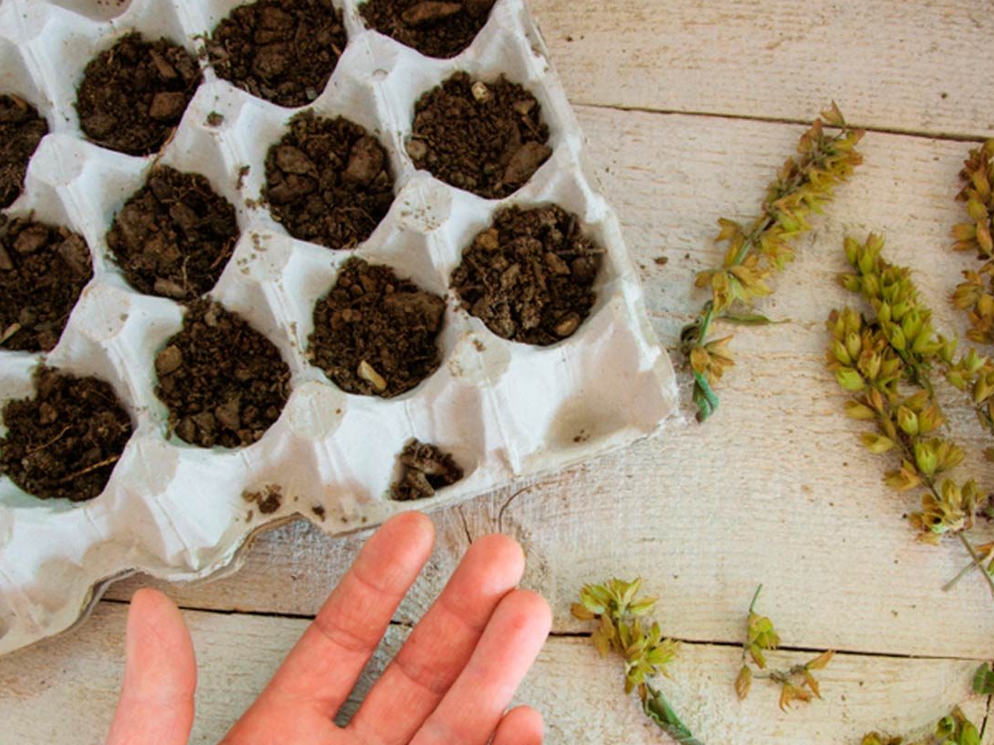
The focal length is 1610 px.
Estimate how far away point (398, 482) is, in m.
0.478
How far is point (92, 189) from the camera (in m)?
0.471
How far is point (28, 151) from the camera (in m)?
0.484
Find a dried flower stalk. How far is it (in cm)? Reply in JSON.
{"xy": [766, 247], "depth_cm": 50.0}
